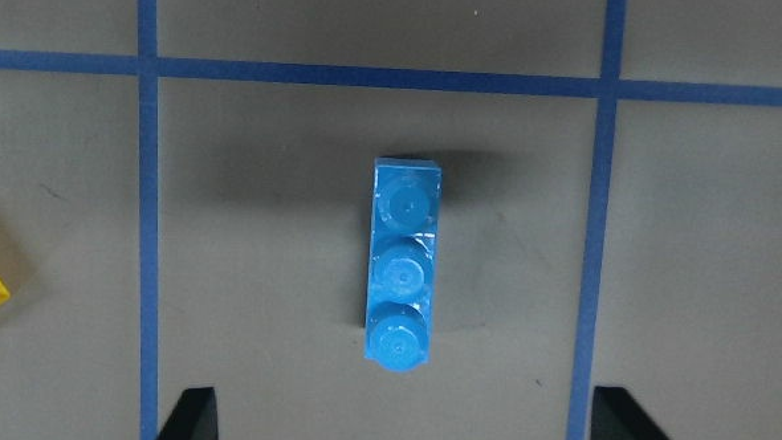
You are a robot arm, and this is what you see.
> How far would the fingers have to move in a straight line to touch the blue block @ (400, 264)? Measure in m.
0.108 m
